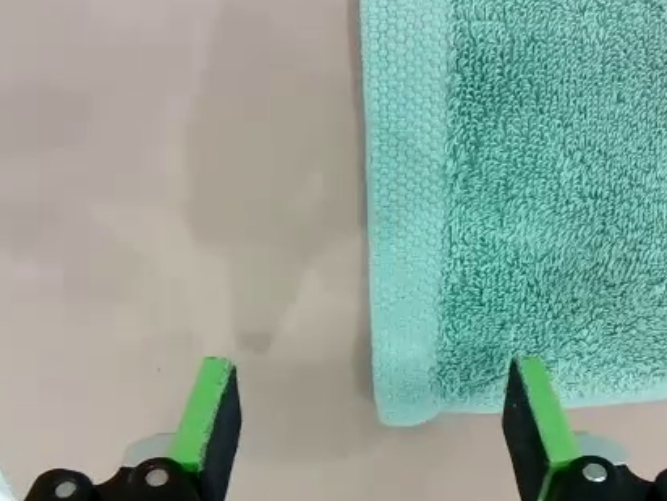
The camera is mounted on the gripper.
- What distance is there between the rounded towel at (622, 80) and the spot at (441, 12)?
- 0.048 m.
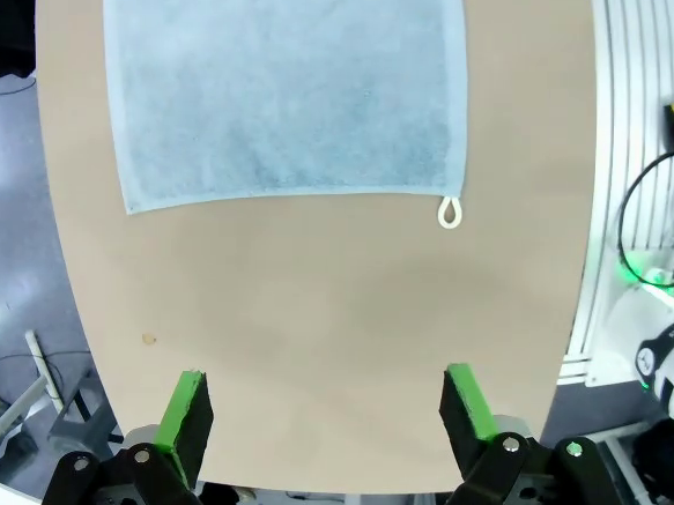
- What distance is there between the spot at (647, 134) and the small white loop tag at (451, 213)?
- 0.374 m.
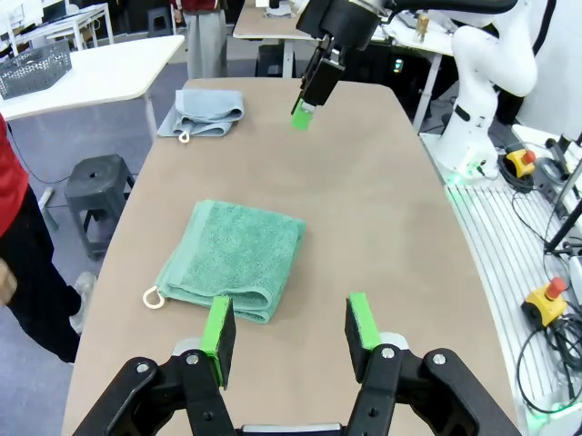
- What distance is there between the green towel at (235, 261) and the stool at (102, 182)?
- 1.090 m.
